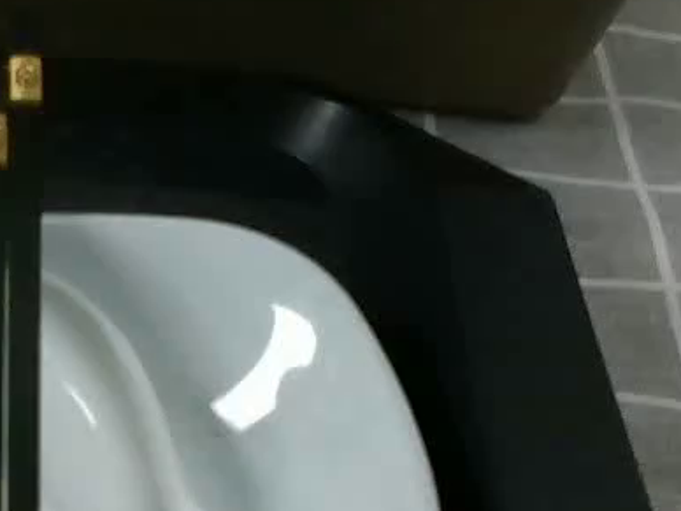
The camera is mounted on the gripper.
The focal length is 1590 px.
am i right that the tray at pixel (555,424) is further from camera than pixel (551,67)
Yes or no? no
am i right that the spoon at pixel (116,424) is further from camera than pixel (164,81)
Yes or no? no
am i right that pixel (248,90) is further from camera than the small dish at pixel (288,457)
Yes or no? yes
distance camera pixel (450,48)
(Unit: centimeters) approx. 40.1 cm
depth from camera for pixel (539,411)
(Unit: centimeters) approx. 30.3 cm
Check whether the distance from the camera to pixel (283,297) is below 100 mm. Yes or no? no
